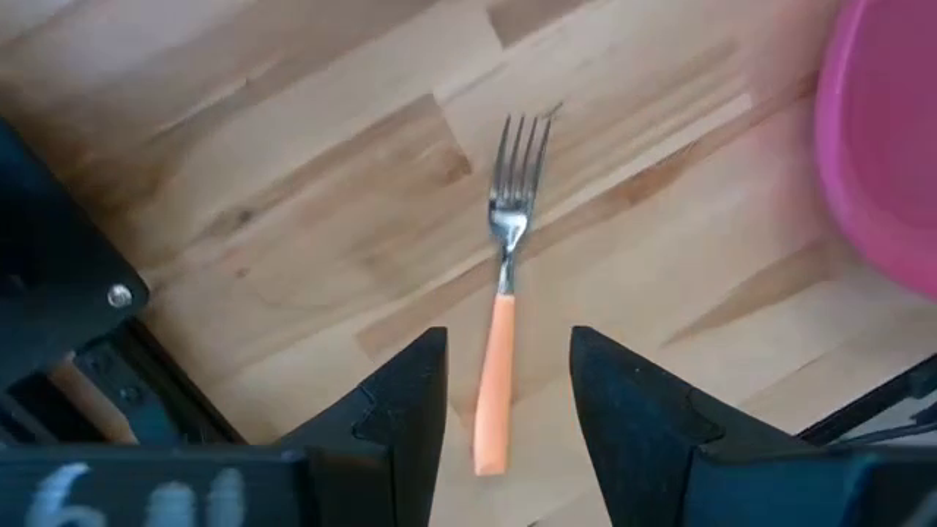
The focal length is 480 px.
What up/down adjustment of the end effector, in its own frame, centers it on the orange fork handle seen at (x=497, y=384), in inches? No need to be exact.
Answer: down: 4 inches
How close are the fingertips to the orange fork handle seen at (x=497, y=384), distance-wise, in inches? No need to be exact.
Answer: 7 inches
